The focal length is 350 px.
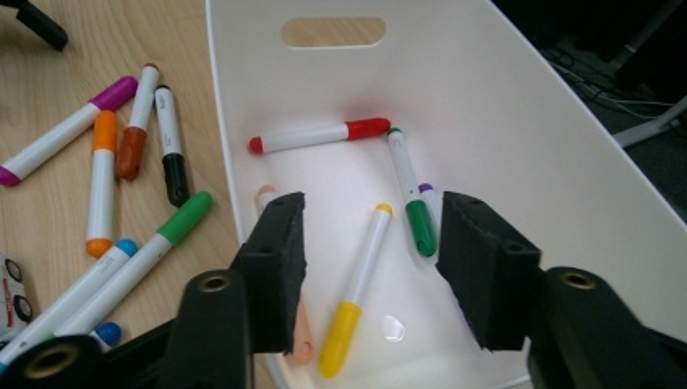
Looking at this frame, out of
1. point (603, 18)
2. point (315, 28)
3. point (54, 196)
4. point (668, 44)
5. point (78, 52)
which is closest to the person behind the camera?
point (54, 196)

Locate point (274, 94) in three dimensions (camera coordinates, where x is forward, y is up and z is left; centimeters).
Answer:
(29.1, 8.3, 5.7)

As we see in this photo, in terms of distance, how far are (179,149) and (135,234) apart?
0.247 ft

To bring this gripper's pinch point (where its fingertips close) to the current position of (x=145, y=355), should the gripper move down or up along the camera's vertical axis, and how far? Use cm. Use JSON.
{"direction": "down", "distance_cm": 2.2}

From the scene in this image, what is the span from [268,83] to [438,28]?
13.8 centimetres

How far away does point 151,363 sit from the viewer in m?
0.062

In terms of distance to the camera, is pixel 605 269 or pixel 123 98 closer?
pixel 605 269

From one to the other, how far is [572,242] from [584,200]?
28 millimetres

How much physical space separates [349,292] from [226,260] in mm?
94

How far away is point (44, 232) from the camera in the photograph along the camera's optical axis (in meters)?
0.248

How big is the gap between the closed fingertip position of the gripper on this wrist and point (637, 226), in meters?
0.144

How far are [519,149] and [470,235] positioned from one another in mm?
175

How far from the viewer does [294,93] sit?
297mm

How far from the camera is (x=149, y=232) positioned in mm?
262

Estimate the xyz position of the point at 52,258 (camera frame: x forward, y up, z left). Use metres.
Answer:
(0.240, -0.044, 0.200)

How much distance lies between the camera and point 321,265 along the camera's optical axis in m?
0.267

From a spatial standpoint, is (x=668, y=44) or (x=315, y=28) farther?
(x=668, y=44)

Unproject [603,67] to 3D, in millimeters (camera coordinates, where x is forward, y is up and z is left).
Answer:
(1767, 645, -1319)

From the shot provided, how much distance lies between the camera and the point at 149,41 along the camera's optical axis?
0.375 m

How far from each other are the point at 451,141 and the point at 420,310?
0.138 metres

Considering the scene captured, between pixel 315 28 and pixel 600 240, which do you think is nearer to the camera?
pixel 600 240

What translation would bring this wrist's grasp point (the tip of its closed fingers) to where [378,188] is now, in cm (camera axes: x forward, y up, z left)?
(20.1, 1.2, -2.3)

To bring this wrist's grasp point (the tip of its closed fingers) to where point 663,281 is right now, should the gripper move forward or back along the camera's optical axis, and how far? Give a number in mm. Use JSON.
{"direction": "forward", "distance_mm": 50}

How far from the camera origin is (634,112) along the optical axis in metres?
1.592

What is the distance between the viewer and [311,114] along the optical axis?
1.050 ft

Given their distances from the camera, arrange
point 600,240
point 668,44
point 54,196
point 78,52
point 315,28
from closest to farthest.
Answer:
1. point 600,240
2. point 54,196
3. point 78,52
4. point 315,28
5. point 668,44

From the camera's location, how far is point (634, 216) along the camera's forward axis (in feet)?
0.552
